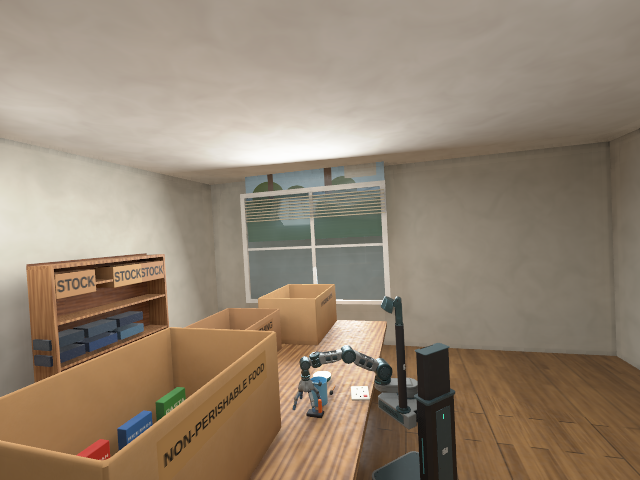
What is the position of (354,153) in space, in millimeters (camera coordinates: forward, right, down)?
(4169, 470, -1178)

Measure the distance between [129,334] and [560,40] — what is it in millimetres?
4491

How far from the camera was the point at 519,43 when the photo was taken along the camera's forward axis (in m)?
1.817

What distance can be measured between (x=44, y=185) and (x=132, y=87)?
203.3 cm

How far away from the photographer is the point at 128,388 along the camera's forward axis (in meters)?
1.756

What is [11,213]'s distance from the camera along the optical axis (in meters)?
2.945

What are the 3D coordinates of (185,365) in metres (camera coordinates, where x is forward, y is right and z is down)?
(2.055, -0.903, 0.843)

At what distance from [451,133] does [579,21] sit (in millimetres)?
1862

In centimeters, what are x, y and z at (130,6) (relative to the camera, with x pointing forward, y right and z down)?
(137.6, -85.2, -105.0)

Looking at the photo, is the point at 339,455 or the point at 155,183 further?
the point at 155,183

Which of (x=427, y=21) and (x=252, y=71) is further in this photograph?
(x=252, y=71)

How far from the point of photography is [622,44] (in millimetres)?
1885

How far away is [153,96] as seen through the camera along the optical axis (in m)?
2.237

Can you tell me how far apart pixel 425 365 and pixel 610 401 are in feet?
9.914

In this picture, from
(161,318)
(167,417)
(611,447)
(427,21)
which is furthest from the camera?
(161,318)

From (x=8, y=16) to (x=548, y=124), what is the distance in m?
4.404

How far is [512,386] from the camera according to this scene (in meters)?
3.639

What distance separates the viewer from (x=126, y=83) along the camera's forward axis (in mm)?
2036

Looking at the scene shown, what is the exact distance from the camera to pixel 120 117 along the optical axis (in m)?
2.577

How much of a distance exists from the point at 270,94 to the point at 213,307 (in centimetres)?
463.8

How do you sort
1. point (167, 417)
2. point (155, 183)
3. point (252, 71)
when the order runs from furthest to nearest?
point (155, 183) > point (252, 71) > point (167, 417)

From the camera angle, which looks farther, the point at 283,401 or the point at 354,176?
the point at 354,176

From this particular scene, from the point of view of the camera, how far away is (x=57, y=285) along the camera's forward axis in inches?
106.12
